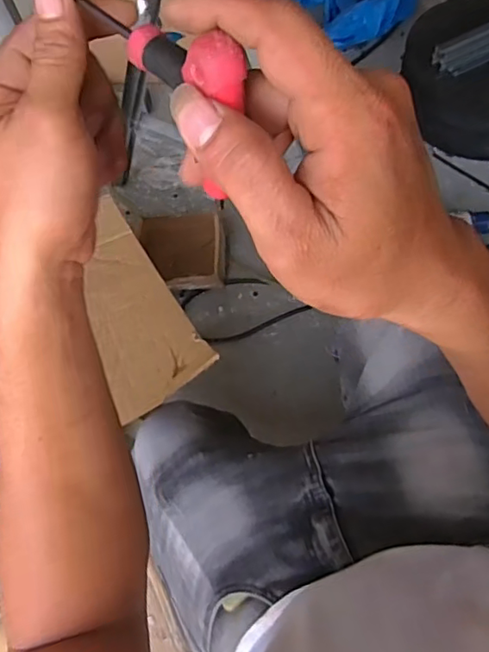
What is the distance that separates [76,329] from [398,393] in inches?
16.29

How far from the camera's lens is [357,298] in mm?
206

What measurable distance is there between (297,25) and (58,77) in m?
0.108

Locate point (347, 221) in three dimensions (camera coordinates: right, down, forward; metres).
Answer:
(0.034, -0.035, 0.180)

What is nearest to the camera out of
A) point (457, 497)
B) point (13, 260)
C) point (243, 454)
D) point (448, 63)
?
point (13, 260)

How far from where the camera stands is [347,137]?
16.9 centimetres

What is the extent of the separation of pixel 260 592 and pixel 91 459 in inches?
13.32

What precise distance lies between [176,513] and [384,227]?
0.538 m

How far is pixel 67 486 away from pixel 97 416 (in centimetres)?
3.9

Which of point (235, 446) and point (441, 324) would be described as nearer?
point (441, 324)

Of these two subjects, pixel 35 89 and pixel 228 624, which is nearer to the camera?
pixel 35 89

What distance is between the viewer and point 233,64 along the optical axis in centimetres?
17.5

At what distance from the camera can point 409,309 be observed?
221 mm

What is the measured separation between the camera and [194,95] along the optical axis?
0.580ft

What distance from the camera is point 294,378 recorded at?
919 mm

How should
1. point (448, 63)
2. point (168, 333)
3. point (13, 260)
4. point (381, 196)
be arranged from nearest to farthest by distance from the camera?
1. point (381, 196)
2. point (13, 260)
3. point (168, 333)
4. point (448, 63)

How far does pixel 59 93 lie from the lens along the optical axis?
21.3 cm

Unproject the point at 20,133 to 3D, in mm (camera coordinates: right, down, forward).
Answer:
(-91, -79, 214)

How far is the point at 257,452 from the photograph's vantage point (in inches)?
26.12

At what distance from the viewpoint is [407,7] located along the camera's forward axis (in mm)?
1145

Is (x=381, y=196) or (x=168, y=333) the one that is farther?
(x=168, y=333)

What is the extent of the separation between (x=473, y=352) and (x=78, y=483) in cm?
21.3

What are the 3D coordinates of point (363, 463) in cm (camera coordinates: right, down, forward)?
(12.5, 14.3, 59.9)
